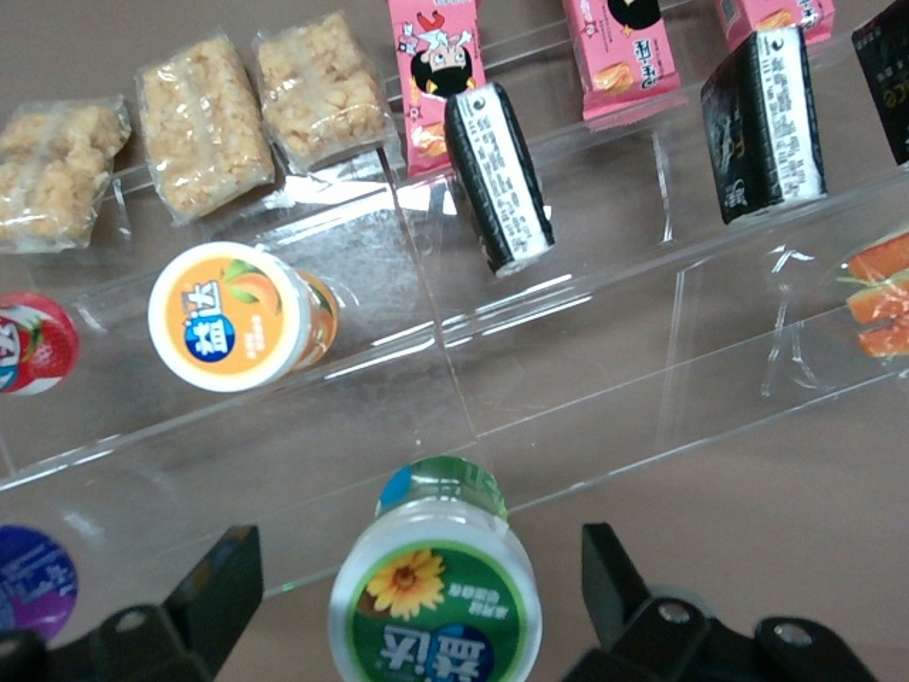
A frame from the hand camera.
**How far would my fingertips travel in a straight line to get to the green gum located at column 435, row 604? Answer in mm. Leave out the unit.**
23

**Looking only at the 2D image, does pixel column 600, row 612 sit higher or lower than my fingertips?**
lower

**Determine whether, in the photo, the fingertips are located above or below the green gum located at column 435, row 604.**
above

